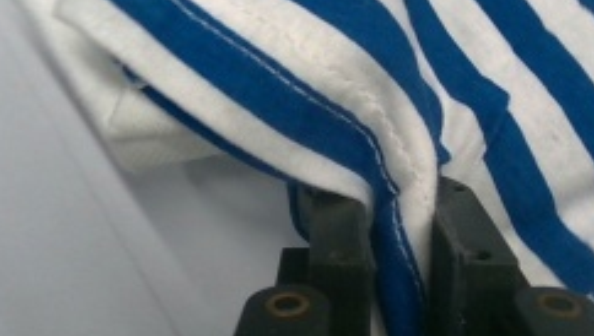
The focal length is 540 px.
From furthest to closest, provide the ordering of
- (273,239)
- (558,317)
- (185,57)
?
(273,239) → (185,57) → (558,317)

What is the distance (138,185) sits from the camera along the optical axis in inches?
5.10

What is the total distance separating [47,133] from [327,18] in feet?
0.281

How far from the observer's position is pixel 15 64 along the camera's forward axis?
0.144 metres

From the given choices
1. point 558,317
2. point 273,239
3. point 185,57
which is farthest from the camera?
point 273,239

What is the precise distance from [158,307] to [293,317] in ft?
0.214

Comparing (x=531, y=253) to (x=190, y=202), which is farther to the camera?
(x=190, y=202)

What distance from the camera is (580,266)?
0.084 m

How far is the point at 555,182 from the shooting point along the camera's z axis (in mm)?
85

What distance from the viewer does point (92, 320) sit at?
12.2cm

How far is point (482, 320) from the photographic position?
0.070 metres

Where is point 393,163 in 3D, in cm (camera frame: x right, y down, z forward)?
(1.6, -0.1, 8.6)

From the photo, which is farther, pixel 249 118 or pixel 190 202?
pixel 190 202

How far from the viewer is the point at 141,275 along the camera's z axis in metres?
0.123

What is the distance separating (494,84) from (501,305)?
0.130 feet

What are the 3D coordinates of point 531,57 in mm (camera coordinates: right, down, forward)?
(41, -19, 90)

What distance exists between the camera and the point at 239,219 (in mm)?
124

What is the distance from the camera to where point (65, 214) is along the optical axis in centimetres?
13.0

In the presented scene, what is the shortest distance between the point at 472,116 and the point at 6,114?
0.115 metres

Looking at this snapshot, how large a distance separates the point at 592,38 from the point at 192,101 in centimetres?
6.8

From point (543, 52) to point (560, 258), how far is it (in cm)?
3.6

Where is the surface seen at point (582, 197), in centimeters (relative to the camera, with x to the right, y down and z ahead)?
(4.8, 0.5, 8.6)

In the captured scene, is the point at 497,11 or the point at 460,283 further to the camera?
the point at 497,11
